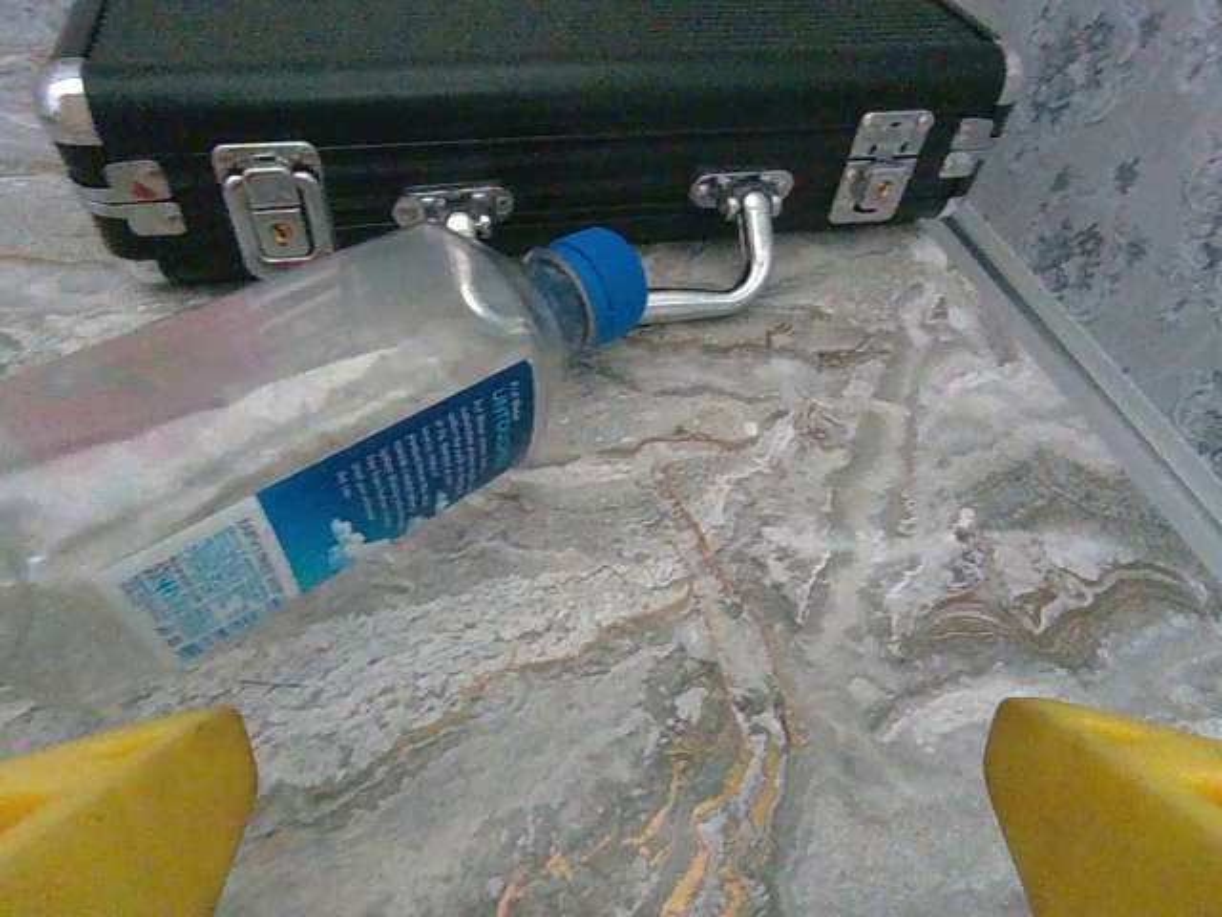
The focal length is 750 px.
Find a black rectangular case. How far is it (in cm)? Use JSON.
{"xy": [239, 138], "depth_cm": 19.7}
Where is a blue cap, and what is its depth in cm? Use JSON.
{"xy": [600, 256], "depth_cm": 19.6}
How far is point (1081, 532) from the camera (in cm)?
20.4
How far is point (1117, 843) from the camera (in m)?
0.07
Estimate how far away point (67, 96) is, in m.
0.18
